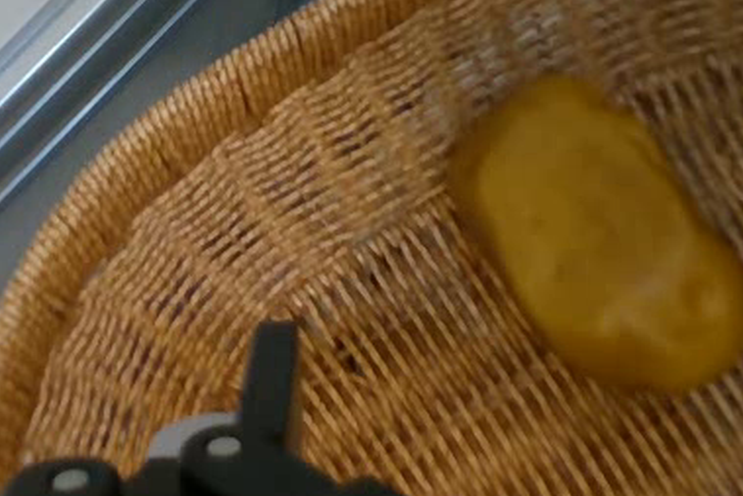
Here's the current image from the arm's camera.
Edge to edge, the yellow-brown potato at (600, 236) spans 0.053 m.
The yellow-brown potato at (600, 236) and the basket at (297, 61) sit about 0.093 m from each other.
